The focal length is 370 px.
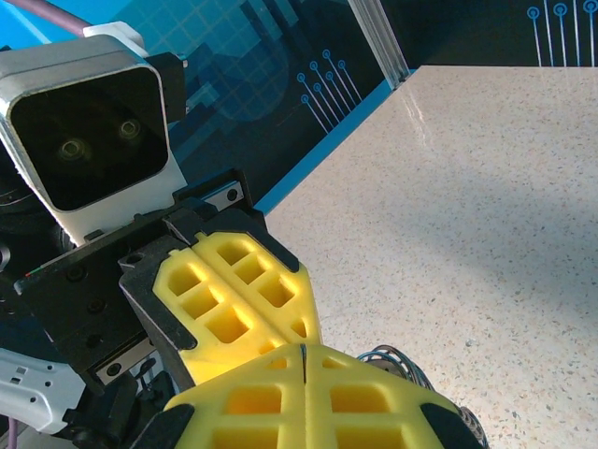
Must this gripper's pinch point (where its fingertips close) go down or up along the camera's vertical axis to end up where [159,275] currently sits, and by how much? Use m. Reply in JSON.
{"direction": "up", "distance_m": 0.019}

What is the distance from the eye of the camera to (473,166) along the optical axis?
51.2cm

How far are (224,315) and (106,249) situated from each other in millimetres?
52

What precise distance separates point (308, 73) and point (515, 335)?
2.018 feet

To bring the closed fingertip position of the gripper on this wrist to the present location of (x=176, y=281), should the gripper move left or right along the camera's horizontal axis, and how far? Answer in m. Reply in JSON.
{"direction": "left", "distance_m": 0.043}

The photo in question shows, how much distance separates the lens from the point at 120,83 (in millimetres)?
103

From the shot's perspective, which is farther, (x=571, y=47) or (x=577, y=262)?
(x=571, y=47)

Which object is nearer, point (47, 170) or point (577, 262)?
point (47, 170)

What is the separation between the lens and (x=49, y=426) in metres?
0.384

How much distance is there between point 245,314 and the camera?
11.3 cm

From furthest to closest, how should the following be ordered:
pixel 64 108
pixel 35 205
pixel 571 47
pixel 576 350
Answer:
1. pixel 571 47
2. pixel 576 350
3. pixel 35 205
4. pixel 64 108

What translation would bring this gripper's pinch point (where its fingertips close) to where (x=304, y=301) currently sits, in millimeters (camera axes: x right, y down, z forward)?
(0, -11, 27)

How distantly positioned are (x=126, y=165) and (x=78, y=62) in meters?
0.033

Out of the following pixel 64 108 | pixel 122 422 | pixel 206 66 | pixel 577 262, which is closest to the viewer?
pixel 64 108

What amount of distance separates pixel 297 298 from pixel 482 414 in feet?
0.963

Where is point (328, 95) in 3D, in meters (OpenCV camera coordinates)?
(0.061, -0.287, 0.791)

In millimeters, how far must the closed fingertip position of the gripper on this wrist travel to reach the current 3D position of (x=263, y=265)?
45

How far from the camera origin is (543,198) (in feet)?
1.379

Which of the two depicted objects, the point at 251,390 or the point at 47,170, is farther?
the point at 47,170

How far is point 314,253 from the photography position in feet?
1.909

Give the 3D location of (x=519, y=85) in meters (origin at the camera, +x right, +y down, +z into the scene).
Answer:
(0.340, -0.222, 0.563)

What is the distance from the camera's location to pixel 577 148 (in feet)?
1.432

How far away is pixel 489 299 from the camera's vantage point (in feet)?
1.252

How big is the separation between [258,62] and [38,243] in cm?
58.9

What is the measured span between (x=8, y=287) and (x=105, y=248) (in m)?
0.129

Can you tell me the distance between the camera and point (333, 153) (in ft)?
2.427

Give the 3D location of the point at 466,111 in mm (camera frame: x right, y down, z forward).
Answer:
(272, -190, 595)
